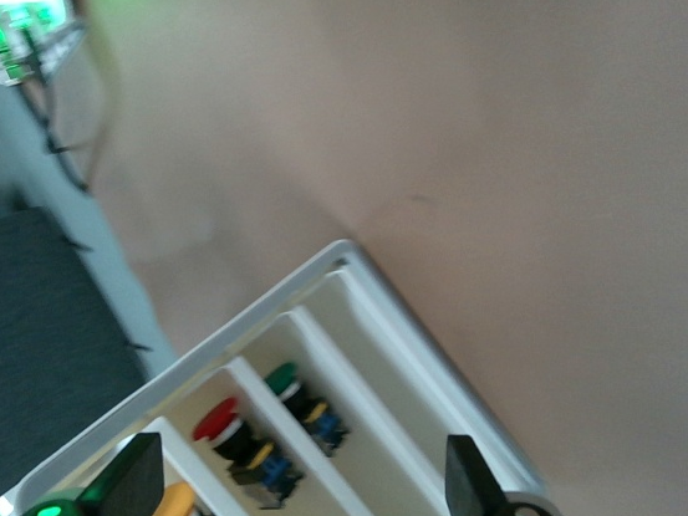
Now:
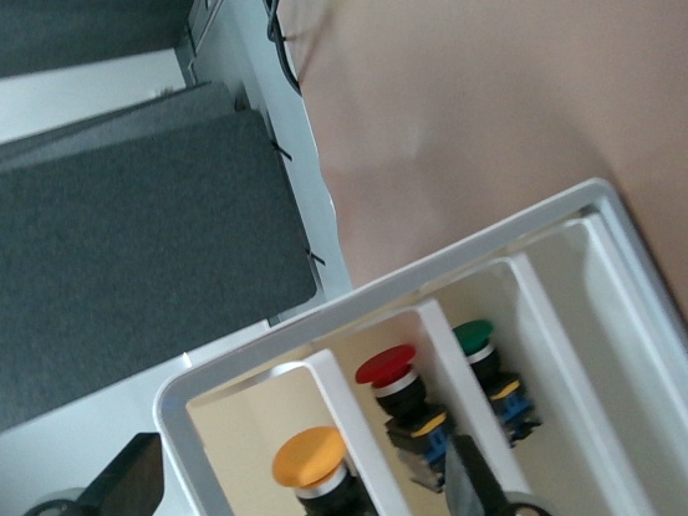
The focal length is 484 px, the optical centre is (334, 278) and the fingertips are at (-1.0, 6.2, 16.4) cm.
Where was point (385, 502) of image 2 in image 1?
out of view
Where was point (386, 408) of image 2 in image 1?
[223, 454]
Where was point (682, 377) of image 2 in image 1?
[435, 371]
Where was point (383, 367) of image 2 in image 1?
[213, 421]
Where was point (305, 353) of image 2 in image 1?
[142, 425]
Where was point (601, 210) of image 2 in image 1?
[350, 261]
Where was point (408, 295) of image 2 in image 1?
[218, 358]
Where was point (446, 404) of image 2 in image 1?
[270, 437]
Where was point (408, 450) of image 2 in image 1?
[250, 483]
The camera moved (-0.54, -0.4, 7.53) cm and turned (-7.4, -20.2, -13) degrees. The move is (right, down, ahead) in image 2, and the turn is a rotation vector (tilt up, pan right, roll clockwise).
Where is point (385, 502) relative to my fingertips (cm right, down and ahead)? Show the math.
Match in image 1: out of view, so can't triangulate
Depth by eye ≈ 20.6 cm
Right of the camera = (x - centre x) × depth / focal length = (385 - 334) × 20.6 / 484 = 2.2 cm
Down from the camera = (y - centre y) × depth / focal length = (502 - 278) × 20.6 / 484 = 9.5 cm
Offset = (right, down, depth) - fingertips = (2.2, 9.5, 20.6) - (-1.0, 6.2, 16.4) = (3.2, 3.3, 4.2) cm
Would closing now pinch that exact spot? no
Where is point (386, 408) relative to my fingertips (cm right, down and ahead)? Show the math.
Match in image 1: (223, 454)
Lens distortion: small
With the camera's turn undone = (223, 454) rotated by (7.4, 20.2, 13) degrees = (368, 374)
Shift in y = 374 - 408 = -34 px
Pixels from centre = 374 - 278 = 96 px
Depth = (focal length × move down - pixels from centre × move ahead) / shift = (484 × (-0.4) - 96 × 7.53) / (-34) = (-193.6 - 722.88) / (-34) = -916.48 / (-34) = 27.0 cm
Right of the camera = (x - centre x) × depth / focal length = (386 - 334) × 27.0 / 484 = 2.9 cm
Down from the camera = (y - centre y) × depth / focal length = (408 - 278) × 27.0 / 484 = 7.3 cm
Offset = (right, down, depth) - fingertips = (2.9, 7.3, 27.0) - (-1.0, 6.2, 16.4) = (3.9, 1.1, 10.6) cm
Would closing now pinch that exact spot? no
